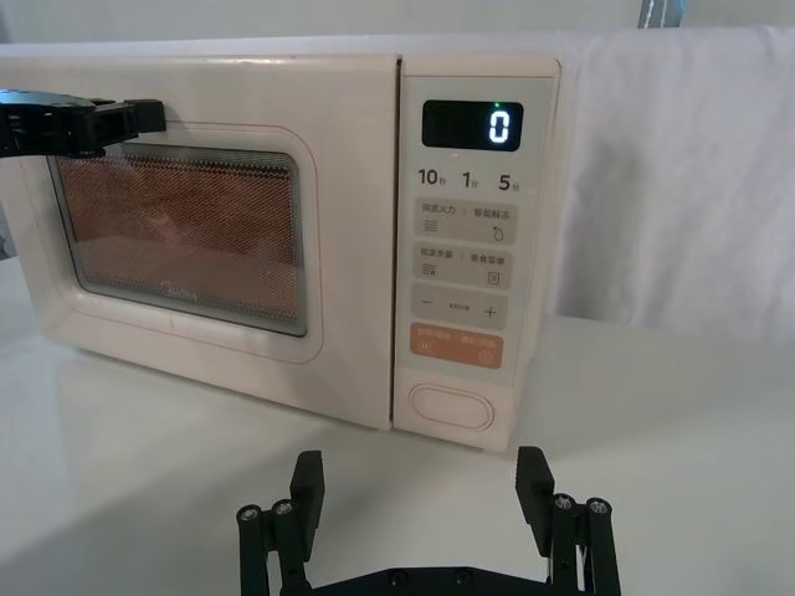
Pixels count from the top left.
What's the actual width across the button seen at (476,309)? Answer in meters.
0.021 m
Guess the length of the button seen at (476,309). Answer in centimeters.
5.8 cm
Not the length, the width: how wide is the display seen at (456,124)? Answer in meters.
0.023 m
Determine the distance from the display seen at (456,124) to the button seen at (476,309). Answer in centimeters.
10.6 cm
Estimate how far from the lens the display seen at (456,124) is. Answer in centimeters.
25.9 cm
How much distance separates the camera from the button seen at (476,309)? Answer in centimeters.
29.4 cm
